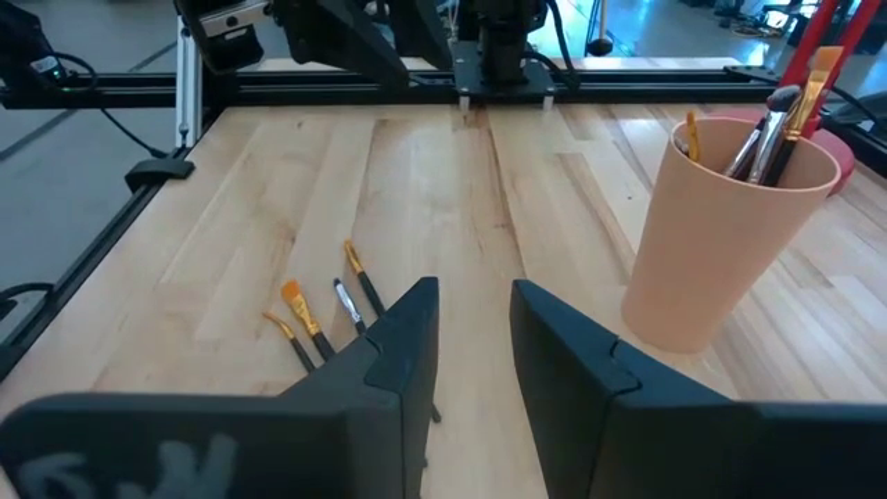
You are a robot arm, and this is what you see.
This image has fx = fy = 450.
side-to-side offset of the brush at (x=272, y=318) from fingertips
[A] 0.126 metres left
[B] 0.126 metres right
[A] 0.126 metres left
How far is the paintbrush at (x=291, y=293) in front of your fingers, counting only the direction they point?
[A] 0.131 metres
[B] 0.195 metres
[B] 0.195 metres
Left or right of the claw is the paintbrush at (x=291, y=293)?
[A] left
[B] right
[A] left
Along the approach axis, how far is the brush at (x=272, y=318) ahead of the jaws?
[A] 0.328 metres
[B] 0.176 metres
[B] 0.176 metres
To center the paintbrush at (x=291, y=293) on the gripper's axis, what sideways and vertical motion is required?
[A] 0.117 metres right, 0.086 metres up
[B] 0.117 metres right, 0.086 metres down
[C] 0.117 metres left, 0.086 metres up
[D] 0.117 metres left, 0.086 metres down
[D] 0.117 metres left, 0.086 metres down
